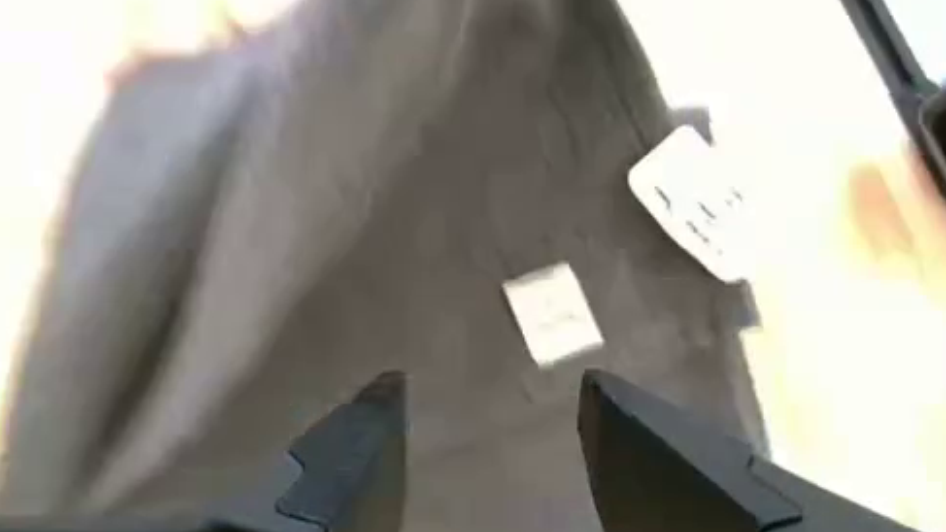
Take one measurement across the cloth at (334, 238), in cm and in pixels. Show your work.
True size ≈ 27.7 cm
Opposite edges: (80, 176), (735, 337)
Size in the image = √((735 - 80)² + (337 - 176)²) = 674 px
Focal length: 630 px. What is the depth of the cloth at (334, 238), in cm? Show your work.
Distance from the camera = focal length · true size / size in the image = 630 · 27.7 / 674 = 25.9 cm
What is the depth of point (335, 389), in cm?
23.5
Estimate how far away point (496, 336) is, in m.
0.24
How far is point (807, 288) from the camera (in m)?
0.24
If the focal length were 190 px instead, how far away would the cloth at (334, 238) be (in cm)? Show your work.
Distance from the camera = focal length · true size / size in the image = 190 · 27.7 / 674 = 7.8 cm
